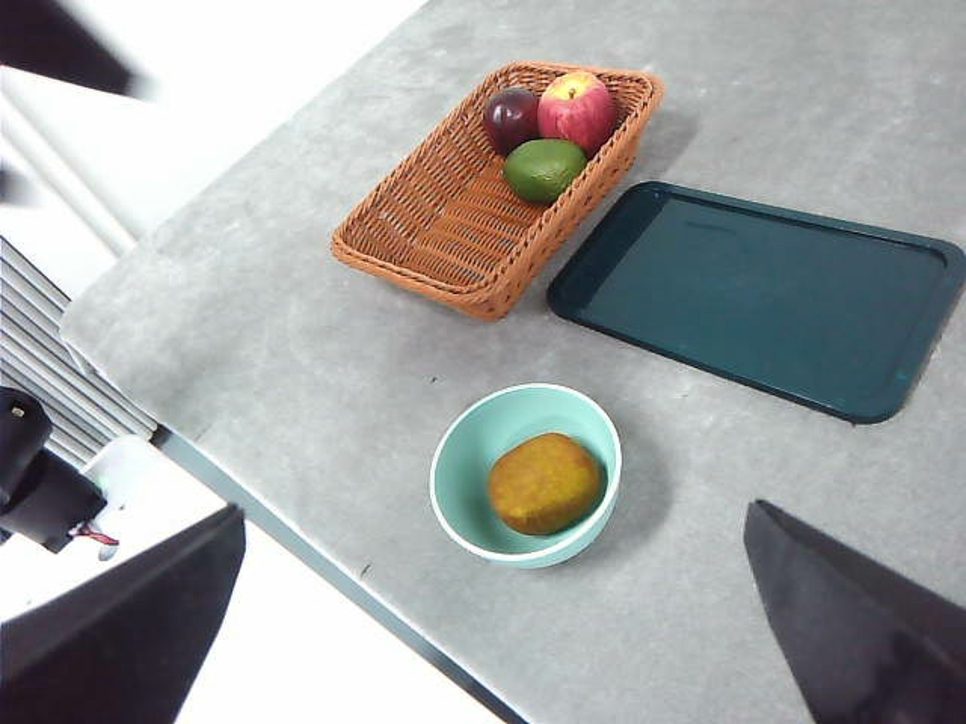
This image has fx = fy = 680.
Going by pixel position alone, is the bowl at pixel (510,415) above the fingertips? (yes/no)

yes

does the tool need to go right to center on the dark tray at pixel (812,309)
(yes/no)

yes

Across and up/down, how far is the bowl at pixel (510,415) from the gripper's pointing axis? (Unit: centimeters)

1.0 cm to the right / 12.8 cm down

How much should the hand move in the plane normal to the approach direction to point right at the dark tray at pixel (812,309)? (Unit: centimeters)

22.1 cm to the right / 6.8 cm down

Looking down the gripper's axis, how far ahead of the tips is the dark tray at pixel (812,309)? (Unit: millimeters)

about 353 mm

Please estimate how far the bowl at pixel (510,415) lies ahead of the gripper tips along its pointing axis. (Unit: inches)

about 12.1 in

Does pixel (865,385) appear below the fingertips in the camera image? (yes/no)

no

